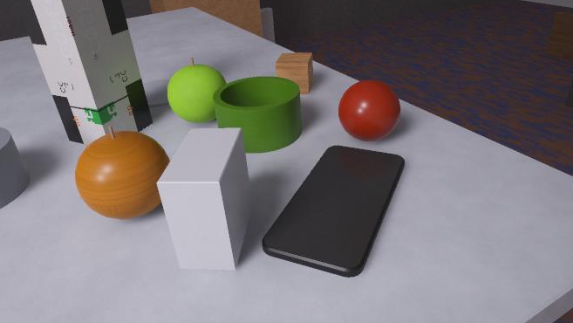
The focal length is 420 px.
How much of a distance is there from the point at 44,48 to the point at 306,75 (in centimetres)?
29.0

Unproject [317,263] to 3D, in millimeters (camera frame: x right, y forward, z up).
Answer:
(21, 285, -68)

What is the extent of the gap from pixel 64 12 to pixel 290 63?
0.841 ft

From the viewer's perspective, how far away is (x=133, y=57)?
461 mm

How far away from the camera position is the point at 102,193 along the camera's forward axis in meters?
0.313

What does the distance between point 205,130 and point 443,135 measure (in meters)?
0.251

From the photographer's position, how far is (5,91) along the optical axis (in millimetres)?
644

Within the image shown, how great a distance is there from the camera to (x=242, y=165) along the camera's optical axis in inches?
12.54

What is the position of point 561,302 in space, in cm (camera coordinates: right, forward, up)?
(17.1, 26.5, -8.8)

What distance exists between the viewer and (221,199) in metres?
0.262

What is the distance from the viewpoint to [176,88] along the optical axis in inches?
18.22

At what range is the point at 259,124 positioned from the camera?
41.3cm

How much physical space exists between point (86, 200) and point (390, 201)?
0.237 m

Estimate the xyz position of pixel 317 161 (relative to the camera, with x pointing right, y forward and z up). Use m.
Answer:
(0.030, 0.409, 0.000)

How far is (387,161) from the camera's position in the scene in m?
0.385

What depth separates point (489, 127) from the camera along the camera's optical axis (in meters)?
2.244

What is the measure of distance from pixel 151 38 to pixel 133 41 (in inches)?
1.34
